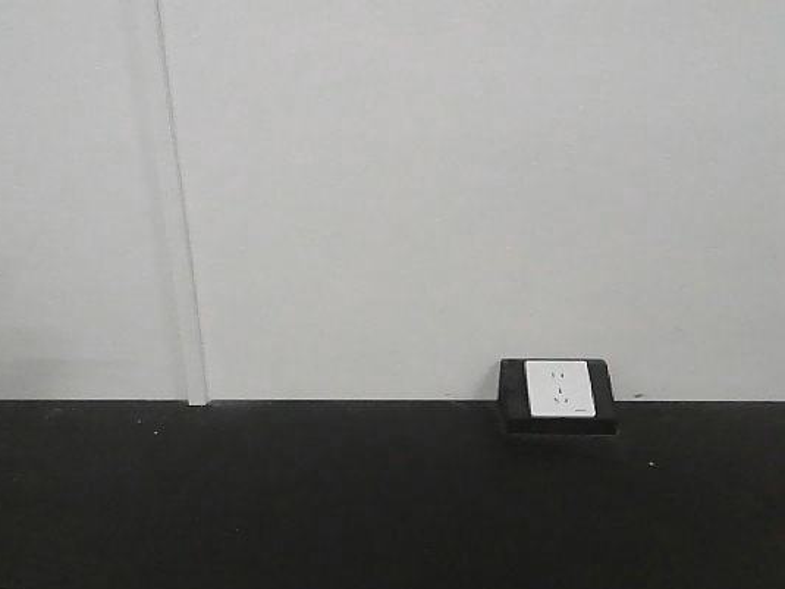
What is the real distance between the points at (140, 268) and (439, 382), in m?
0.443
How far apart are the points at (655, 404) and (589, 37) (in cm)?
51.2
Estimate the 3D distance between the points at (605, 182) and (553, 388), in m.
0.275
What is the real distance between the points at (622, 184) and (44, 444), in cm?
83.2
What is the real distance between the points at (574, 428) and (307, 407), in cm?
36.9
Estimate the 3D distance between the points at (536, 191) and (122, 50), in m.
0.532
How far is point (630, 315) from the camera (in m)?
0.994
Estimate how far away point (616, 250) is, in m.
0.958
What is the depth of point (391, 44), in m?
0.853
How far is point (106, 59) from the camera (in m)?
0.863
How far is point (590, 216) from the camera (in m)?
0.936
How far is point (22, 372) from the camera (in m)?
1.047
